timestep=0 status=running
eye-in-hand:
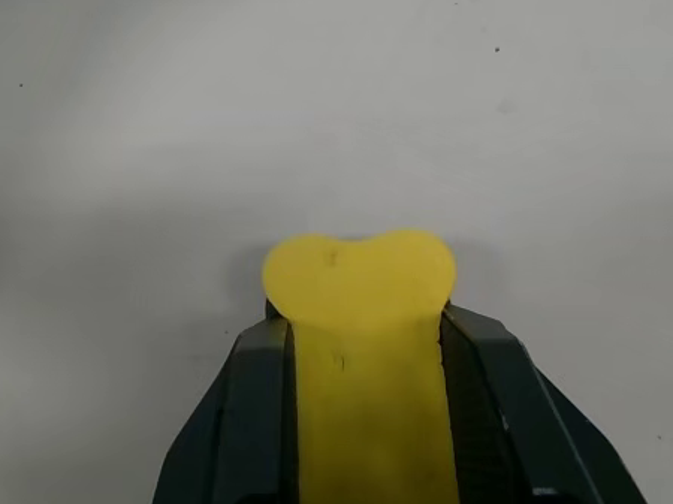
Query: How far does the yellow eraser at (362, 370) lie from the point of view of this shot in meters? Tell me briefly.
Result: The yellow eraser at (362, 370) sits about 0.092m away.
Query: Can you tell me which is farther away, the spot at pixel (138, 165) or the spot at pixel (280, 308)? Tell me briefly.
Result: The spot at pixel (138, 165), it's more distant.
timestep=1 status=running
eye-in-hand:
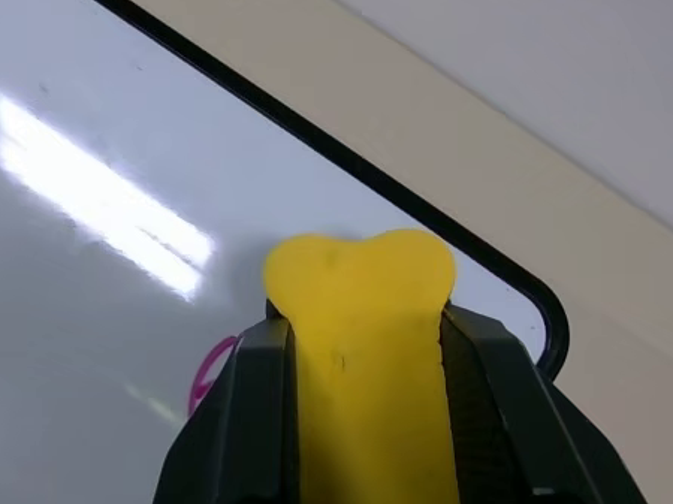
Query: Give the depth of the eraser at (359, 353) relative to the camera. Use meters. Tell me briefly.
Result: The eraser at (359, 353) sits about 0.095m away.
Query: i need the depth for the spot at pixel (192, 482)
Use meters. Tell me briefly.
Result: It's 0.063m away.
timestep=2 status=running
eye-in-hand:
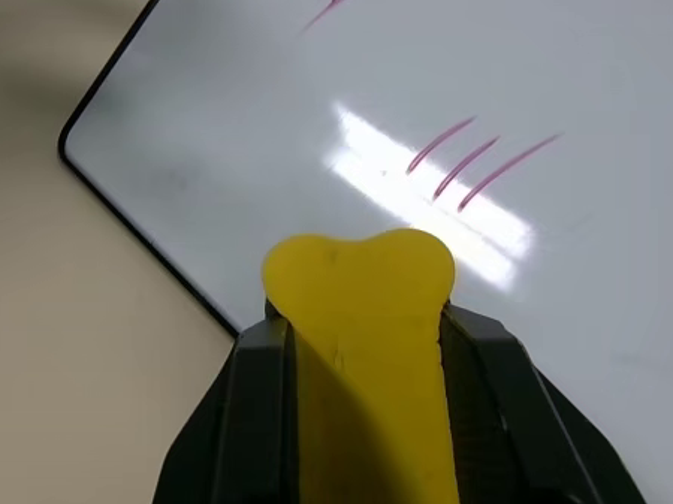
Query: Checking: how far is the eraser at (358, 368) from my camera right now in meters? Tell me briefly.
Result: The depth is 0.094m.
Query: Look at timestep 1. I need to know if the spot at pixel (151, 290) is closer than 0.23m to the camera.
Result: yep
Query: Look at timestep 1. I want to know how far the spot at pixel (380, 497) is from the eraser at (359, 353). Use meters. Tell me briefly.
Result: Estimated: 0.022m.
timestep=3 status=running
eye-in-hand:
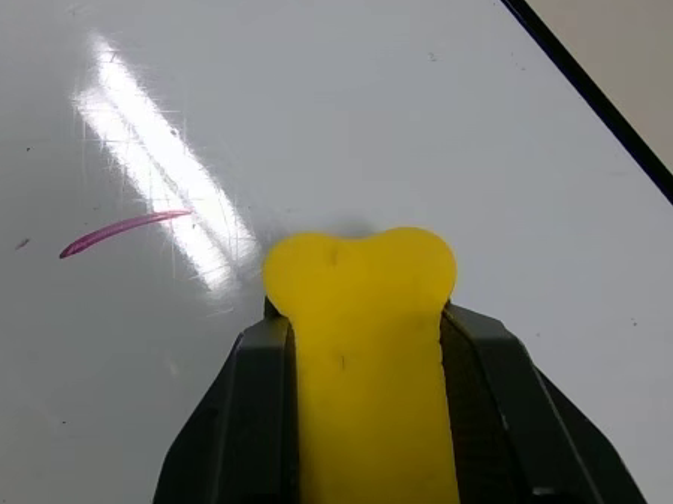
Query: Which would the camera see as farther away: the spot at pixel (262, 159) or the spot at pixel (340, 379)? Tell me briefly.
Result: The spot at pixel (262, 159) is more distant.
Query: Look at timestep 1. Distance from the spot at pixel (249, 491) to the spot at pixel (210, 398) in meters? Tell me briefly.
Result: It comes to 0.017m.
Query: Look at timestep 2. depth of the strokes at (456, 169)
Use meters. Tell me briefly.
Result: The strokes at (456, 169) sits about 0.190m away.
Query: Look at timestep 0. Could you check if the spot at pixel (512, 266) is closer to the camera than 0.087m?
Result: nope
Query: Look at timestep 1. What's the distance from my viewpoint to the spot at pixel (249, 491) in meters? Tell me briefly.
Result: It's roughly 0.060m from the lens.
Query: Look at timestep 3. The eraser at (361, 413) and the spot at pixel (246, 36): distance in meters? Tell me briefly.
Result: I'd say 0.082m.
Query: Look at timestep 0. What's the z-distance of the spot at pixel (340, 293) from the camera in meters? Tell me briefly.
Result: Estimated at 0.098m.
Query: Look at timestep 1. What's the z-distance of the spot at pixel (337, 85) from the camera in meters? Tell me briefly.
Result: Roughly 0.145m from the viewpoint.
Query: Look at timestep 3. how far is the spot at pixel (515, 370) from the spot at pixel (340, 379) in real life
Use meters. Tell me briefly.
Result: The distance is about 0.027m.
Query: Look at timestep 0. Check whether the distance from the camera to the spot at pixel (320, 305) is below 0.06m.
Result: nope
